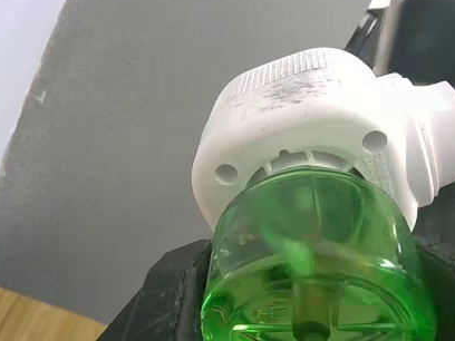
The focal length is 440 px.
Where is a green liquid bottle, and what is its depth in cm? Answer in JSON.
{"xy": [319, 311], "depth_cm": 7.8}
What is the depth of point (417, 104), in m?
0.116
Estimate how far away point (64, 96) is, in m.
0.600
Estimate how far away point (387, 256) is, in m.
0.076
